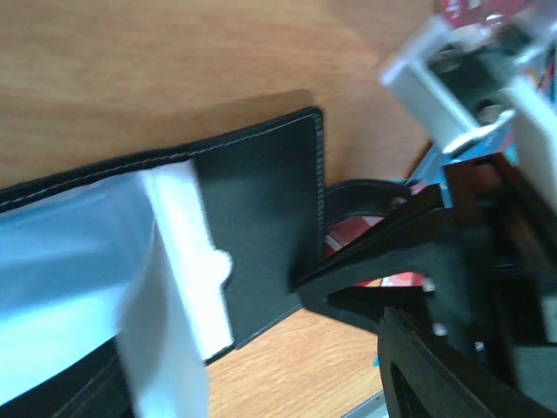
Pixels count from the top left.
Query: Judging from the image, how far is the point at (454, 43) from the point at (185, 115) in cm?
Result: 8.2 cm
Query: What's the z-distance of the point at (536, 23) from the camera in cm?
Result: 8.1 cm
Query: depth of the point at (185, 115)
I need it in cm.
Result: 11.4 cm
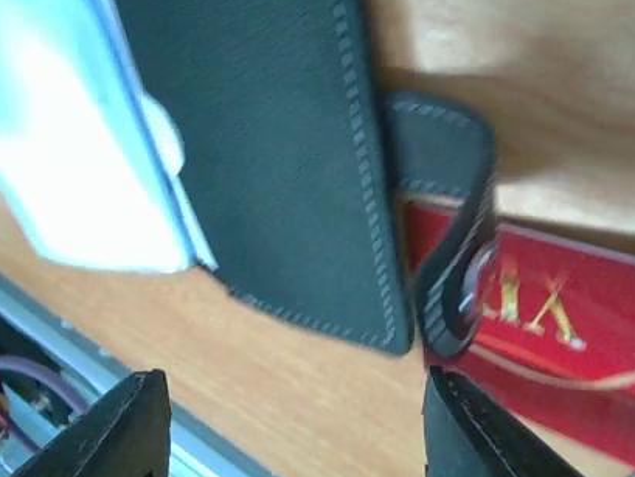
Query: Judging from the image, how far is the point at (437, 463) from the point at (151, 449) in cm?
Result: 4.3 cm
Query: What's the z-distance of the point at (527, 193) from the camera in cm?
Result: 11.2 cm
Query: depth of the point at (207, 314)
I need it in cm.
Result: 21.1 cm
